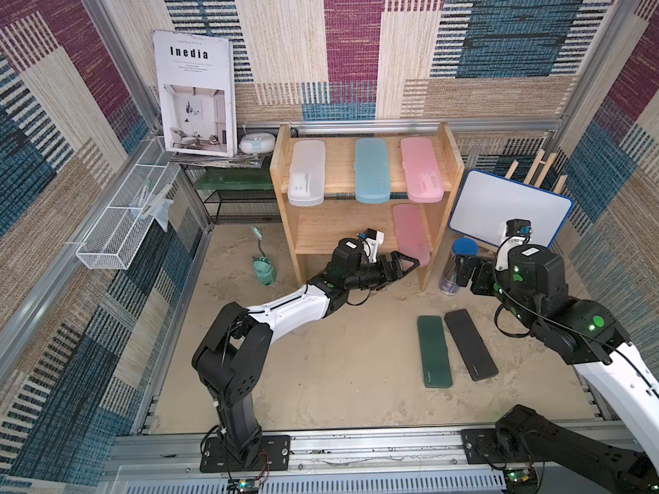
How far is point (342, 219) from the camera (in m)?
0.939
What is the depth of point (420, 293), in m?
1.027
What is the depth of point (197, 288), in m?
1.044
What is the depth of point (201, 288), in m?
1.044
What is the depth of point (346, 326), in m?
0.952
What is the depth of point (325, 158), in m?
0.760
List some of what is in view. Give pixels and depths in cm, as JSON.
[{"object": "black pencil case", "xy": [462, 329], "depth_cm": 94.1}, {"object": "dark green pencil case", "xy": [436, 371], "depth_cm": 84.7}, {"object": "white translucent pencil case", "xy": [306, 183], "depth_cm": 67.6}, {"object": "wooden two-tier shelf", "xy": [326, 188], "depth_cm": 69.7}]
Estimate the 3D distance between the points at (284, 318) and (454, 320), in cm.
60.5
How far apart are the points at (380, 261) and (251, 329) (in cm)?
34.6
